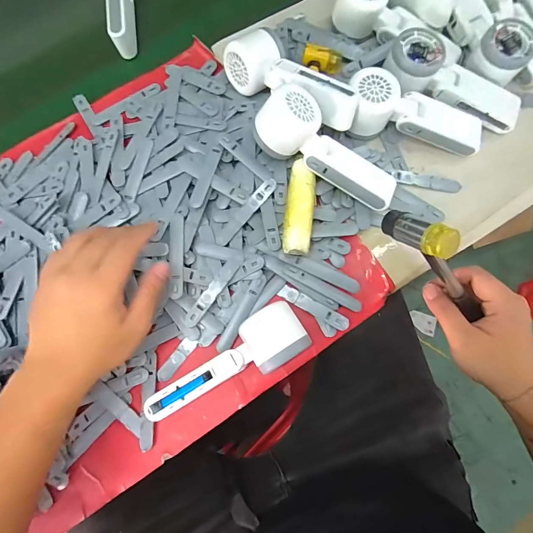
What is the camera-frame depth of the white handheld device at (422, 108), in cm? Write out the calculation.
Edges: (350, 79), (480, 148)
Actual span across the line of sight ≈ 17.2 cm
Span in the image = sqrt((480 - 350)^2 + (148 - 79)^2) = 147 px
Focal length ≈ 330 px
Distance from the camera = focal length * actual span / span in the image = 330 * 17.2 / 147 = 38.6 cm
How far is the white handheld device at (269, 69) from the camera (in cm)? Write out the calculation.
Edges: (223, 51), (358, 101)
Actual span across the line of sight ≈ 16.2 cm
Span in the image = sqrt((358 - 223)^2 + (101 - 51)^2) = 144 px
Distance from the camera = focal length * actual span / span in the image = 330 * 16.2 / 144 = 37.1 cm
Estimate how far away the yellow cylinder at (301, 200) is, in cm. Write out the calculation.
Edges: (303, 158), (291, 254)
Actual span across the line of sight ≈ 10.6 cm
Span in the image = sqrt((303 - 291)^2 + (254 - 158)^2) = 97 px
Distance from the camera = focal length * actual span / span in the image = 330 * 10.6 / 97 = 36.1 cm
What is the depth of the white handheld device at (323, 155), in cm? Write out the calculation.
Edges: (270, 92), (386, 209)
Actual span across the line of sight ≈ 17.6 cm
Span in the image = sqrt((386 - 270)^2 + (209 - 92)^2) = 165 px
Distance from the camera = focal length * actual span / span in the image = 330 * 17.6 / 165 = 35.2 cm
